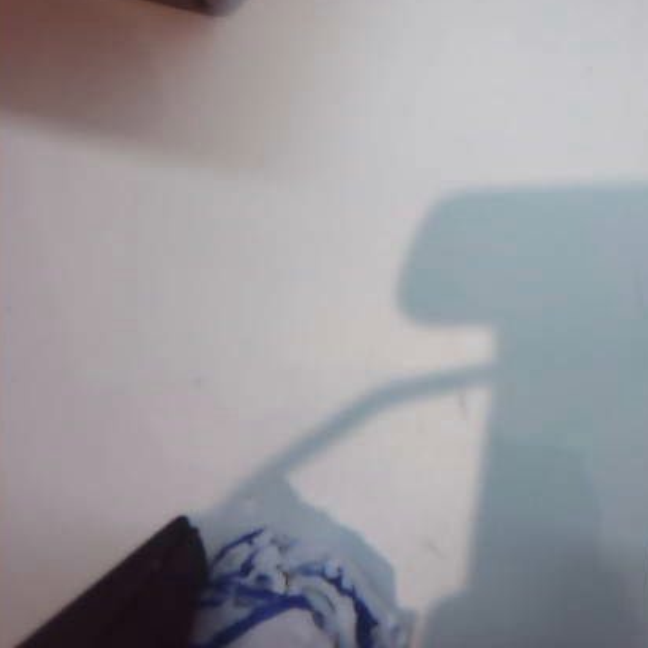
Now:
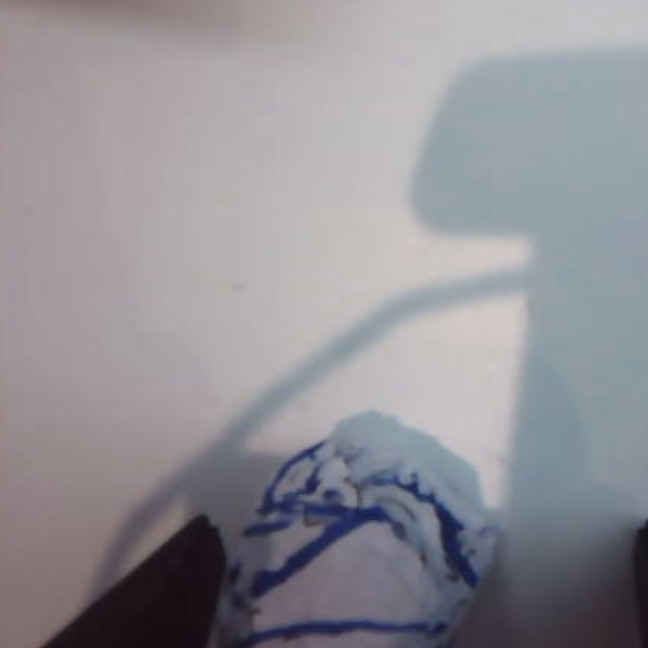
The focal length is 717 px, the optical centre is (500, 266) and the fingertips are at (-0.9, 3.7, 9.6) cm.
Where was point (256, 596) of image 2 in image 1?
out of view
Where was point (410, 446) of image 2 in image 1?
[338, 542]
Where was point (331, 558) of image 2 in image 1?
[253, 639]
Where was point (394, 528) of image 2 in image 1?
[314, 617]
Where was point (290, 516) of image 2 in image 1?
[223, 595]
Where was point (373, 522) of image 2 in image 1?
[296, 609]
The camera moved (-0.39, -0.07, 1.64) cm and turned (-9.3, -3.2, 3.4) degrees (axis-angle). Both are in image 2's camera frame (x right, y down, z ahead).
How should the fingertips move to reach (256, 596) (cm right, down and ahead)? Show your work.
Match in image 1: out of view, so can't triangulate
Depth by eye ≈ 8.9 cm
Right of the camera = (x − centre x) × depth ÷ focal length = (256 − 500) × 8.9 ÷ 717 = -3.0 cm
Down from the camera = (y − centre y) × depth ÷ focal length = (596 − 266) × 8.9 ÷ 717 = 4.1 cm
Offset = (right, down, depth) − fingertips = (-3.0, 4.1, 8.9) − (-0.9, 3.7, 9.6) = (-2.1, 0.4, -0.7) cm
Would the fingertips close on that exact spot? maybe
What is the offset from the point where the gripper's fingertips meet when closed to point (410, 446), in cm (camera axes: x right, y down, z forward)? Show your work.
Match in image 1: (338, 542)
Lens distortion: small
With the camera's turn undone = (338, 542) rotated by (9.3, 3.2, -3.4) degrees = (399, 420)
Shift in y = 420 − 446 = -26 px
Pixels from centre = 420 − 266 = 154 px
Depth = (focal length × move down − pixels from centre × move ahead) ÷ shift = (717 × (-0.07) − 154 × 1.64) ÷ (-26) = (-50.19 − 252.56) ÷ (-26) = -302.75 ÷ (-26) = 11.6 cm
Right of the camera = (x − centre x) × depth ÷ focal length = (410 − 500) × 11.6 ÷ 717 = -1.5 cm
Down from the camera = (y − centre y) × depth ÷ focal length = (446 − 266) × 11.6 ÷ 717 = 2.9 cm
Offset = (right, down, depth) − fingertips = (-1.5, 2.9, 11.6) − (-0.9, 3.7, 9.6) = (-0.6, -0.8, 2.0) cm
Would the fingertips close on that exact spot? no
